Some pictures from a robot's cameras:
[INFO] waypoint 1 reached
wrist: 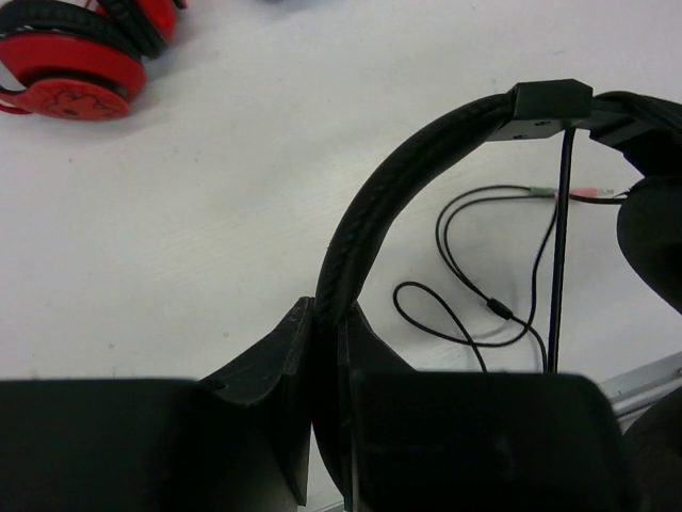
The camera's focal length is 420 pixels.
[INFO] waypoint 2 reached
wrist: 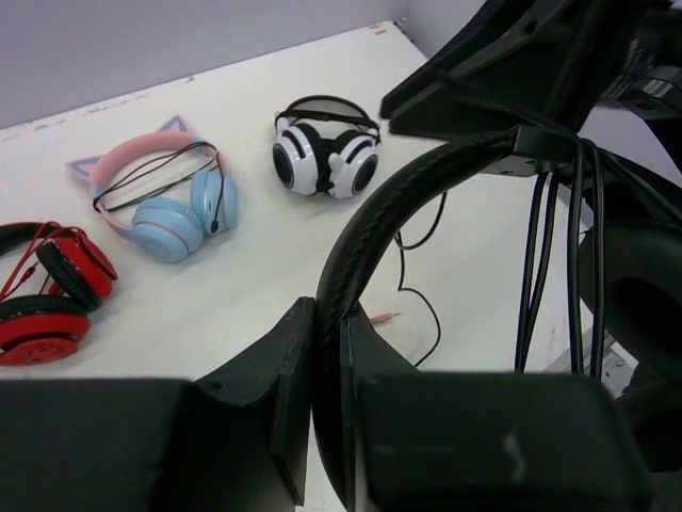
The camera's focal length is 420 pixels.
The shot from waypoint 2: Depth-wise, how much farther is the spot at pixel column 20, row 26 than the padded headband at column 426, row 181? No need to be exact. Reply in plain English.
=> About 372 millimeters further away.
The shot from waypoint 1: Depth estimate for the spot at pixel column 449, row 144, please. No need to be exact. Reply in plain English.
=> Roughly 108 millimeters from the viewpoint.
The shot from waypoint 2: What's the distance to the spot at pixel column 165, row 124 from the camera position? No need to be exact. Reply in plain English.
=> Somewhere near 609 millimeters.
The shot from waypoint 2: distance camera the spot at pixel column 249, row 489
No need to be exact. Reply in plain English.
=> Approximately 60 millimeters.
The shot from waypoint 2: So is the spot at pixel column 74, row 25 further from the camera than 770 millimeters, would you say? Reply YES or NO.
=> NO
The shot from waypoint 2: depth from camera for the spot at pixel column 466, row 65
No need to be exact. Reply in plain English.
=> The camera is 216 millimeters from the spot at pixel column 466, row 65.
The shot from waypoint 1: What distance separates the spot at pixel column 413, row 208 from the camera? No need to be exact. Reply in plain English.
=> Maybe 343 millimeters.
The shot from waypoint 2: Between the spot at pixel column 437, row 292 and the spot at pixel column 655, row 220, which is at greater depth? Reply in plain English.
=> The spot at pixel column 437, row 292 is further away.
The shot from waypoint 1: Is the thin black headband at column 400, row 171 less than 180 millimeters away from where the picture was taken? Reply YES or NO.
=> YES
